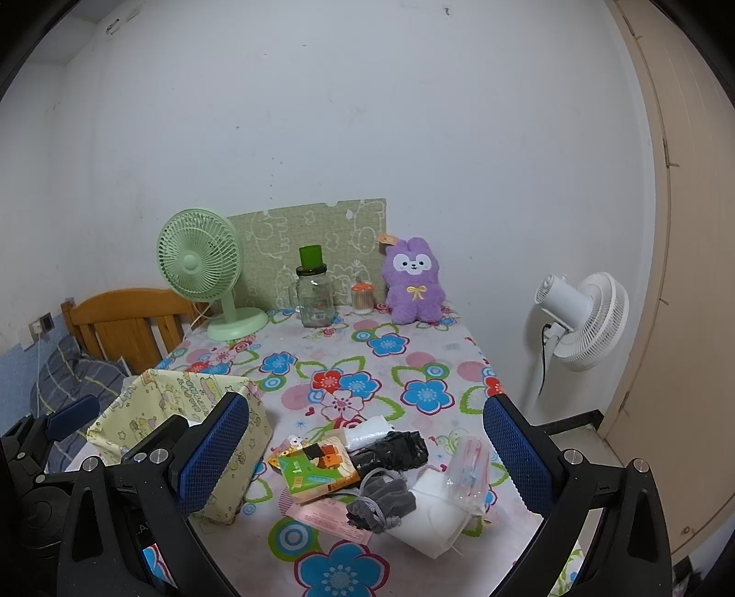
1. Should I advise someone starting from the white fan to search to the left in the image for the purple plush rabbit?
yes
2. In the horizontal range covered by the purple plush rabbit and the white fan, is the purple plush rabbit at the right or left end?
left
